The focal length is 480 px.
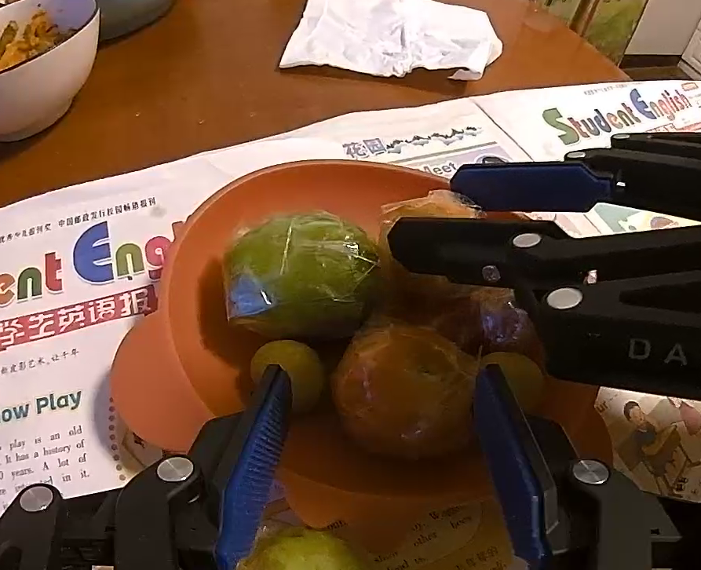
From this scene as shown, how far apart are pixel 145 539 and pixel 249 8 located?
0.39 meters

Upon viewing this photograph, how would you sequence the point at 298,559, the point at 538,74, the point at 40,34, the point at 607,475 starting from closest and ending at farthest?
the point at 607,475 < the point at 298,559 < the point at 40,34 < the point at 538,74

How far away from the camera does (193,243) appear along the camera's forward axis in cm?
16.7

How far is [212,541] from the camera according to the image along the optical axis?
0.07 m

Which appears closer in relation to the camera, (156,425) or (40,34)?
(156,425)

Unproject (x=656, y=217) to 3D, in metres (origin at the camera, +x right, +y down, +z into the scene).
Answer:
(0.184, -0.039, 0.248)

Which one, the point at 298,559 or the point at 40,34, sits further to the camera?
the point at 40,34

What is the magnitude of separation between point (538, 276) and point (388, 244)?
6.7 cm

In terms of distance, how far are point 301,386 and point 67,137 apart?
0.20 m

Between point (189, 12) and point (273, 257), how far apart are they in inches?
11.81

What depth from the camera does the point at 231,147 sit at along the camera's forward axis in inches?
9.21

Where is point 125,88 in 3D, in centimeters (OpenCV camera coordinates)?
(-14.3, -12.1, 26.3)

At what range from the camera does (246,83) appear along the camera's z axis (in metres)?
0.27

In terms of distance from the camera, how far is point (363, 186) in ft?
0.66

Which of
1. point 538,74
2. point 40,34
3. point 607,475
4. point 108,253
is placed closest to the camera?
point 607,475

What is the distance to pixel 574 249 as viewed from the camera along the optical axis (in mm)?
102

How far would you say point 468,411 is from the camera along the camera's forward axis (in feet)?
0.45

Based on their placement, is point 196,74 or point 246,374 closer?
point 246,374

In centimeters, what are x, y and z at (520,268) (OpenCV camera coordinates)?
(4.1, -0.4, 11.1)

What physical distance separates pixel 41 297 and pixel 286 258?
4.28 inches

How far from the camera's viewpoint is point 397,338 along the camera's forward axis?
0.14 m

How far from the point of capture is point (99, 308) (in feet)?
0.56

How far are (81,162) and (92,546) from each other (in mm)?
213
